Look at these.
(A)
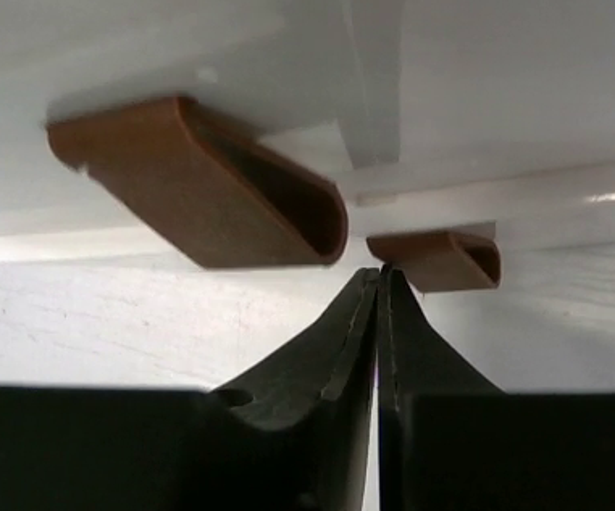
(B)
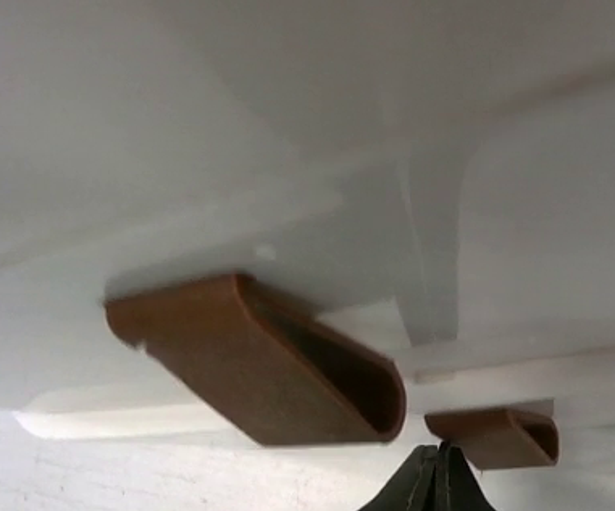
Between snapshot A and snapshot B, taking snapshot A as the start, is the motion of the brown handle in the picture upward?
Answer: no
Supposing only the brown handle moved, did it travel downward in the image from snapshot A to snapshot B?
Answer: yes
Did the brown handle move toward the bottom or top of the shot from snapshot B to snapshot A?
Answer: top
